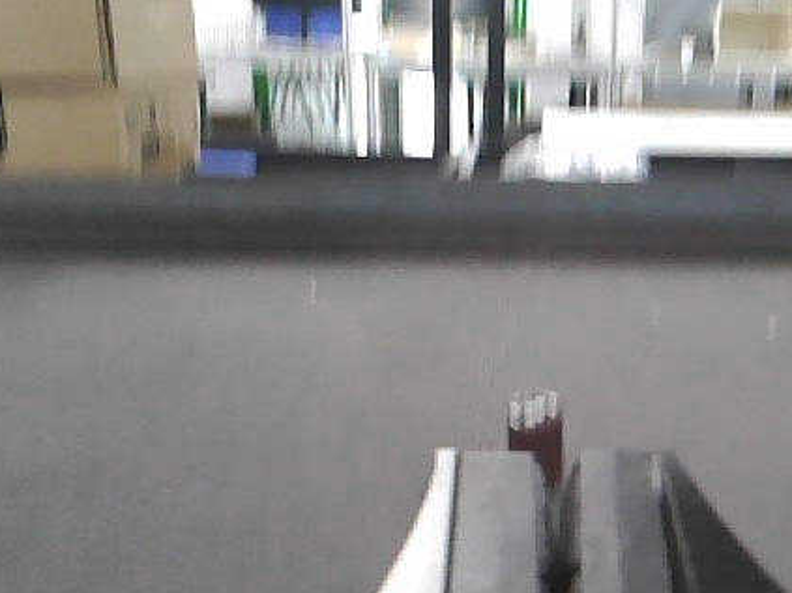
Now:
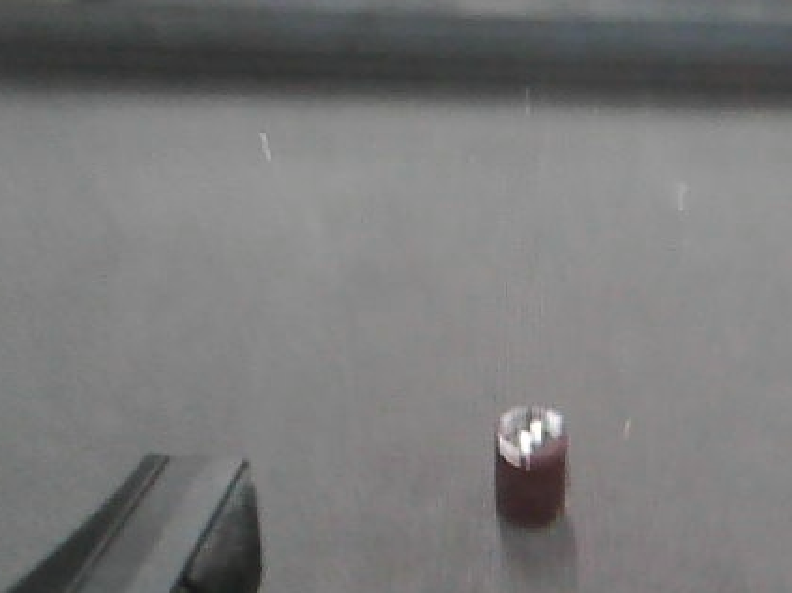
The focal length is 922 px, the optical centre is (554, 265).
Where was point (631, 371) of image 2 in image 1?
[615, 410]
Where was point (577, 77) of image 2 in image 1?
[569, 245]
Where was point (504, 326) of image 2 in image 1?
[511, 386]
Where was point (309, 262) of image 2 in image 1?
[351, 353]
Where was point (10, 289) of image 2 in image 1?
[111, 370]
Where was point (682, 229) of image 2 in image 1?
[657, 331]
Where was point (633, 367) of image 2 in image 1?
[617, 408]
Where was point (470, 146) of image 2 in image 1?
[481, 286]
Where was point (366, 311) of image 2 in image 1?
[398, 380]
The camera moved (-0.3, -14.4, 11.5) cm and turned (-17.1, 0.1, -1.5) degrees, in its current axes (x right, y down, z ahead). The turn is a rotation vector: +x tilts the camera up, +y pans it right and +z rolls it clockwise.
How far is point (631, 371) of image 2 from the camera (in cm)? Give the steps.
Match in image 1: (615, 410)
Lens distortion: small
Without the rotation = (615, 410) rotated by (17.1, -0.1, 1.5) degrees = (613, 134)
Parallax in y = 134 - 371 = -237 px
Pixels from centre = 134 - 265 = -131 px
Depth = (focal length * move down - pixels from centre * move ahead) / parallax = (922 * (-14.4) - (-131) * 11.5) / (-237) = (-13276.8 - (-1506.5)) / (-237) = -11770.3 / (-237) = 49.7 cm
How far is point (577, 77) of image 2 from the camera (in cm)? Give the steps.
Match in image 1: (569, 245)
Lens distortion: small
Without the rotation = (569, 245) rotated by (17.1, -0.1, 1.5) degrees = (572, -40)
Parallax in y = -40 - 77 = -117 px
Pixels from centre = -40 - 265 = -305 px
Depth = (focal length * move down - pixels from centre * move ahead) / parallax = (922 * (-14.4) - (-305) * 11.5) / (-117) = (-13276.8 - (-3507.5)) / (-117) = -9769.3 / (-117) = 83.5 cm
